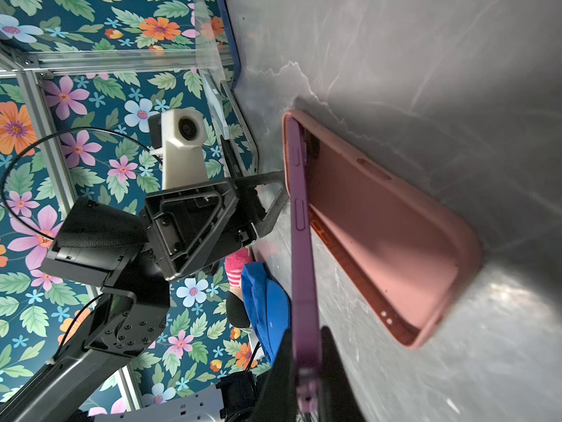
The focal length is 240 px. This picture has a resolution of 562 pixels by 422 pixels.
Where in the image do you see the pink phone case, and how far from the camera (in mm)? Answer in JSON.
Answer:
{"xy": [383, 234], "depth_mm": 116}

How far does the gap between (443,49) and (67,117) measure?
2.836 feet

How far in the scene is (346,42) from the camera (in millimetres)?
111

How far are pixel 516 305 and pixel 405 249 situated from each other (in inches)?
1.62

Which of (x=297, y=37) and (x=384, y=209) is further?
(x=297, y=37)

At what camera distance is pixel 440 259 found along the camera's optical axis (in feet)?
0.290

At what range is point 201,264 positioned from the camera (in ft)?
0.683

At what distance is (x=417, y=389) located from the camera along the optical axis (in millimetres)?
130

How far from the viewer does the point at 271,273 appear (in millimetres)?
447

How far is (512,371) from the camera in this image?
78mm

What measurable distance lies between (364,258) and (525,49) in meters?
0.109

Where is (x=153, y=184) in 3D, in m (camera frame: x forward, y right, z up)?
(0.736, -0.371, 0.074)

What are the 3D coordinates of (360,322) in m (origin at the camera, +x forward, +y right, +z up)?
(0.171, 0.060, -0.077)

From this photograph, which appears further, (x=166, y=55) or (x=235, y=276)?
(x=166, y=55)

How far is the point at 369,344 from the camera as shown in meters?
0.168

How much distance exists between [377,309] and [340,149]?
3.44 inches

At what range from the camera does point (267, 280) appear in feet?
1.467

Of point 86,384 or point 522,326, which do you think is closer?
point 522,326
